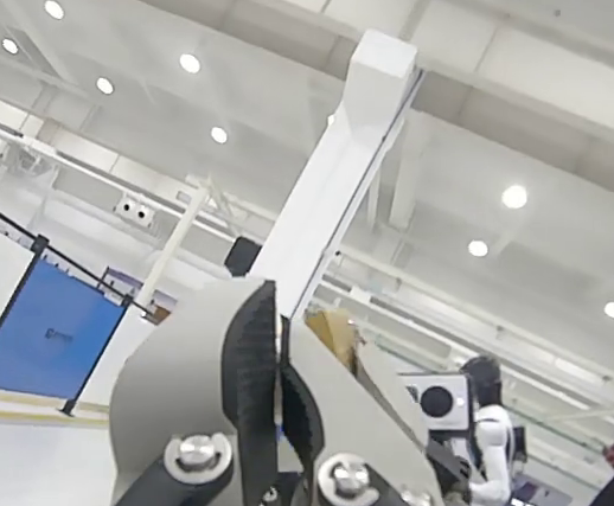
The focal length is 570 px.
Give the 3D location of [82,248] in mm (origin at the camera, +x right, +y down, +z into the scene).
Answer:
(-3062, -68, 7728)

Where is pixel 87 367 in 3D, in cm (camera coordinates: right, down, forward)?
(-183.3, 94.7, 459.5)

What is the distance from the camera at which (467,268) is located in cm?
831.6

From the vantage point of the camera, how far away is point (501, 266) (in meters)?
8.30

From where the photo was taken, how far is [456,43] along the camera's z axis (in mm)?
6706

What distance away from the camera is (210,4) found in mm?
7749

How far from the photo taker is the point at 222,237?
8141 mm

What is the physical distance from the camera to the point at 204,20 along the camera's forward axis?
7710 millimetres

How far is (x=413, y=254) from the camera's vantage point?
8.37 meters

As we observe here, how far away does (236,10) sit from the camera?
25.473ft

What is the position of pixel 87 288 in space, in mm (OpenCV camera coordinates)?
(-1626, 259, 4157)

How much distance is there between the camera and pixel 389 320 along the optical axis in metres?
8.11
